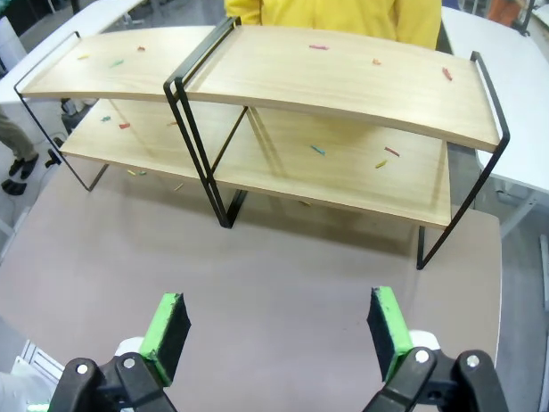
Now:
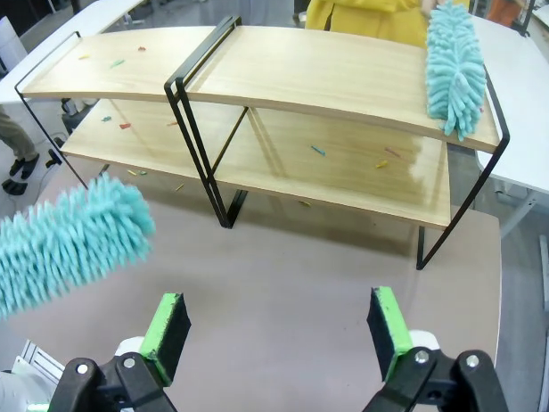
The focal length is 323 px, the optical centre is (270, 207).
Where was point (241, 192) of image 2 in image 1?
[240, 192]
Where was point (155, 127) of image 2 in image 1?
[154, 127]
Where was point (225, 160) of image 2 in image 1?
[225, 160]
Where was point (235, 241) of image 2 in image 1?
[234, 241]
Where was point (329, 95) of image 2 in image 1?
[329, 95]
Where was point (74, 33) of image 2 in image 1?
[73, 33]
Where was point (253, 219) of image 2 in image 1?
[253, 219]
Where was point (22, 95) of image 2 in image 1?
[21, 95]
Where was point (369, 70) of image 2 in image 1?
[369, 69]
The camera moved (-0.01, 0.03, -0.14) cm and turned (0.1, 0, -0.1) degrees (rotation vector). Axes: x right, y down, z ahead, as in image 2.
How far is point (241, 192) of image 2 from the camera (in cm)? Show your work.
Same point in image 1: (240, 192)
Lens distortion: small
With the camera's turn undone = (240, 192) rotated by (-0.1, 0, 0.1) degrees = (240, 193)
Shift in x = 240 − 241 = -1 px, too small to triangulate
Estimated depth ≈ 70.6 cm
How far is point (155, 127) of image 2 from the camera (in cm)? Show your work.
Same point in image 1: (154, 127)
Lens distortion: too large to triangulate
Estimated depth ≈ 62.6 cm
